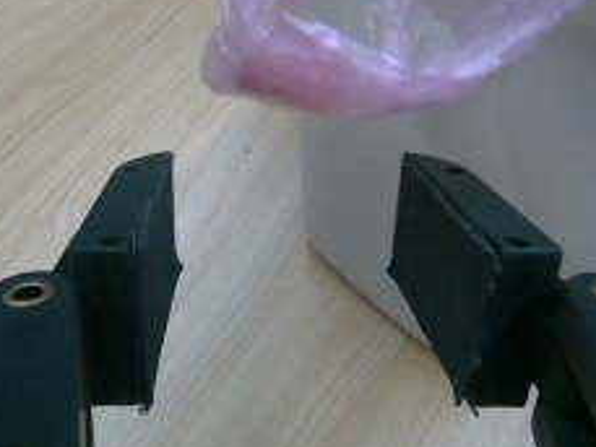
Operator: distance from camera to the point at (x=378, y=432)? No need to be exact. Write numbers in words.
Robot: one hundred ninety-seven millimetres
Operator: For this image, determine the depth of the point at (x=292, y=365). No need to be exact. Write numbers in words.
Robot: two hundred nine millimetres
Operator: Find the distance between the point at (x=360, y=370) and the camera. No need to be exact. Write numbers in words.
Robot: two hundred nine millimetres
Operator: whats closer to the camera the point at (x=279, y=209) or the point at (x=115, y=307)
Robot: the point at (x=115, y=307)
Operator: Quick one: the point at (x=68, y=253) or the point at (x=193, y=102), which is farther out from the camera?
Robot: the point at (x=193, y=102)
